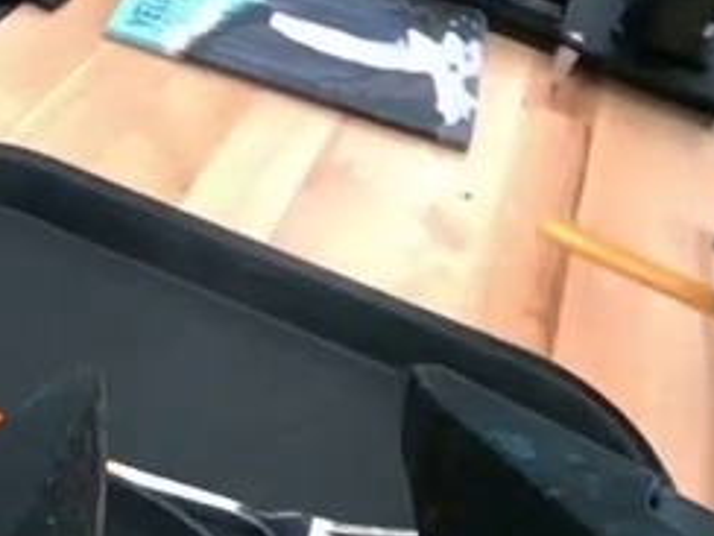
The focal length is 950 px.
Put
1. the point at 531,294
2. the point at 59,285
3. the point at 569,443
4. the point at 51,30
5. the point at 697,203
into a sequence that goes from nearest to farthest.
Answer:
the point at 569,443, the point at 59,285, the point at 531,294, the point at 51,30, the point at 697,203

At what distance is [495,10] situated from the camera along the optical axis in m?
0.650

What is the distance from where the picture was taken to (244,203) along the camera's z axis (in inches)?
18.01

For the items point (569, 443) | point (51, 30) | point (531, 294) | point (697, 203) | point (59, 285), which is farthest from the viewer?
point (697, 203)

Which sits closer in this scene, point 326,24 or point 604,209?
point 604,209

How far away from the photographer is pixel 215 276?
40.6cm

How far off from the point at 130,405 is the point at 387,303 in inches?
4.65

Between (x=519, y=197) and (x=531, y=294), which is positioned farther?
(x=519, y=197)

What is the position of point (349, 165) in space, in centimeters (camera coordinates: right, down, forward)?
(-0.6, -5.4, 50.4)

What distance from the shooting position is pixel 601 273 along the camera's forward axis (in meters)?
0.503

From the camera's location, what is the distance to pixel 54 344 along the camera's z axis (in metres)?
0.360

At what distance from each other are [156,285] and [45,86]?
5.87 inches

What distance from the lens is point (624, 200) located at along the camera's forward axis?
0.555 m

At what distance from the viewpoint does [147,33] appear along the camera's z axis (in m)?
0.527

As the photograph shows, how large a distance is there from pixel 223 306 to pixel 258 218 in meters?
0.064

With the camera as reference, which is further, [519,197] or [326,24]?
[326,24]

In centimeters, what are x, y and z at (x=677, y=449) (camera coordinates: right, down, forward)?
(13.0, 7.5, 43.0)

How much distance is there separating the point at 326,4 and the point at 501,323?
25.9cm

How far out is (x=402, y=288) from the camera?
17.63 inches

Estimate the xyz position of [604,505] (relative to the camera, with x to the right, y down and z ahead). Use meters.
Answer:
(0.018, 0.018, 0.077)

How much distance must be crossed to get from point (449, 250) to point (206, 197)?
0.121m

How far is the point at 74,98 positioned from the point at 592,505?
445 millimetres

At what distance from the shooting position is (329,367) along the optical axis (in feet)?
1.306
